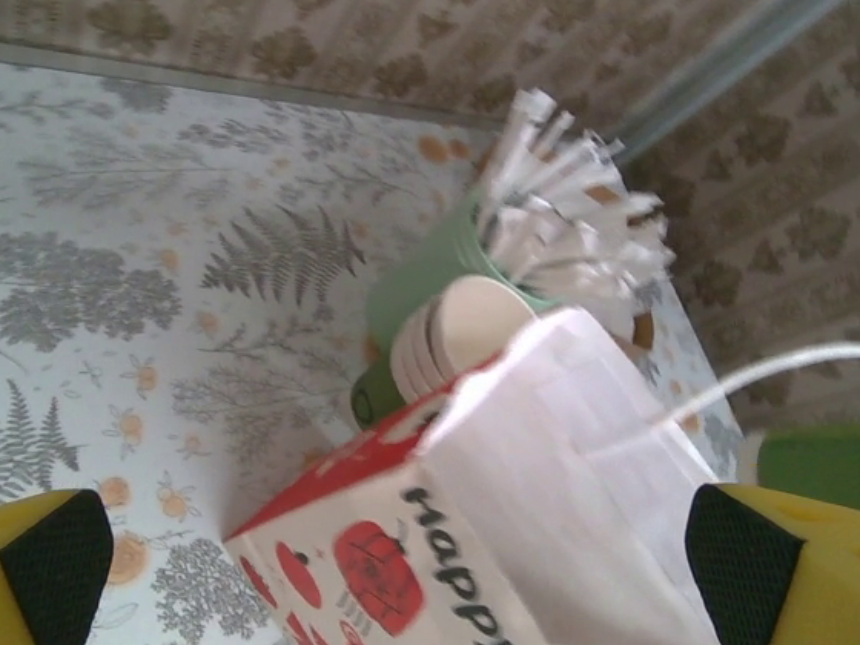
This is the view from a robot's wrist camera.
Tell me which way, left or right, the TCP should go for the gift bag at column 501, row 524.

It's right for the gift bag at column 501, row 524.

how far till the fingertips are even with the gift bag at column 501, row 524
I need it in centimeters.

Roughly 19.2cm ahead of the tips.

